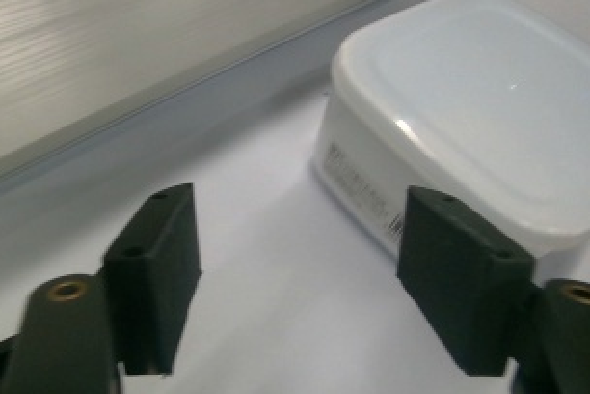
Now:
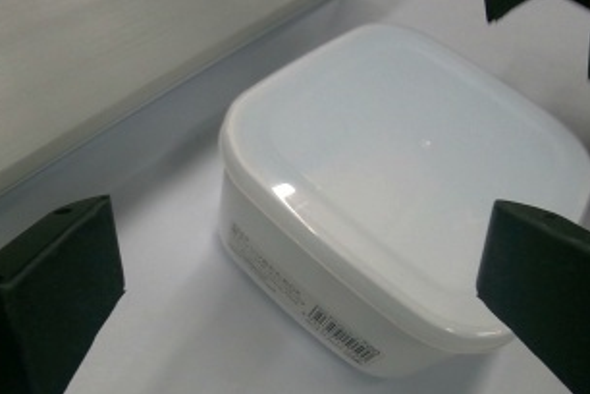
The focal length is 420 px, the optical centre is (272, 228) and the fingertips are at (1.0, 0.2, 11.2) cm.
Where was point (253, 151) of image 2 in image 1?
[367, 78]
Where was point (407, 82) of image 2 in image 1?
[499, 38]
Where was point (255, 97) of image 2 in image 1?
[366, 34]
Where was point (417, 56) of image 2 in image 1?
[509, 18]
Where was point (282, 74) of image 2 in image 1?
[389, 21]
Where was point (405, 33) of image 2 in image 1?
out of view
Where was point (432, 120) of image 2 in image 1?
[520, 71]
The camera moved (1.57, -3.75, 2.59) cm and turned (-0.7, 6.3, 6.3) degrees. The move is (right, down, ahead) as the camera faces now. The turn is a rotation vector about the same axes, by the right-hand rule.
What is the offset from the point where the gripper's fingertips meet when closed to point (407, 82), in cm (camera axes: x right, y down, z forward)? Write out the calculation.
Same point in image 1: (499, 38)
Lens distortion: small
Without the rotation = (499, 38) rotated by (0.7, -6.3, -6.3) degrees = (423, 21)
Parallax in y = 21 - 82 = -61 px
Pixels from centre = 21 - 228 = -207 px
Depth = (focal length * move down - pixels from centre * move ahead) / parallax = (420 * (-3.75) - (-207) * 2.59) / (-61) = (-1575 - (-536.13)) / (-61) = -1038.87 / (-61) = 17.0 cm
Right of the camera = (x - centre x) * depth / focal length = (407 - 272) * 17.0 / 420 = 5.5 cm
Down from the camera = (y - centre y) * depth / focal length = (82 - 228) * 17.0 / 420 = -5.9 cm
From the fingertips = (right, down, depth) - fingertips = (5.5, -5.9, 17.0) - (1.0, 0.2, 11.2) = (4.5, -6.1, 5.8) cm
Would closing now pinch that exact spot? no
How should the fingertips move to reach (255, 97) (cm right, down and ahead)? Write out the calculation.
Same point in image 1: (366, 34)
Lens distortion: small
Without the rotation = (366, 34) rotated by (0.7, -6.3, -6.3) degrees = (297, 24)
Parallax in y = 24 - 97 = -73 px
Pixels from centre = 24 - 228 = -204 px
Depth = (focal length * move down - pixels from centre * move ahead) / parallax = (420 * (-3.75) - (-204) * 2.59) / (-73) = (-1575 - (-528.36)) / (-73) = -1046.64 / (-73) = 14.3 cm
Right of the camera = (x - centre x) * depth / focal length = (255 - 272) * 14.3 / 420 = -0.6 cm
Down from the camera = (y - centre y) * depth / focal length = (97 - 228) * 14.3 / 420 = -4.5 cm
From the fingertips = (right, down, depth) - fingertips = (-0.6, -4.5, 14.3) - (1.0, 0.2, 11.2) = (-1.6, -4.7, 3.1) cm
Would closing now pinch that exact spot? no
